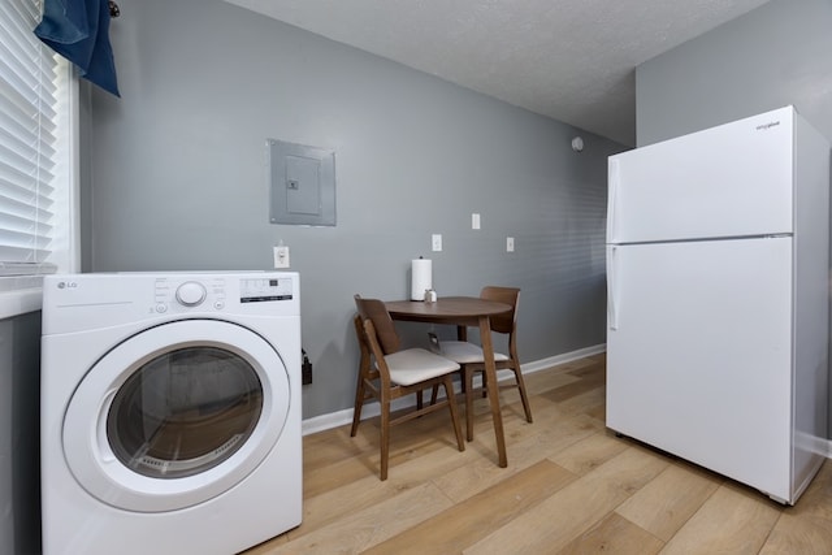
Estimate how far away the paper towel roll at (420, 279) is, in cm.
203.3
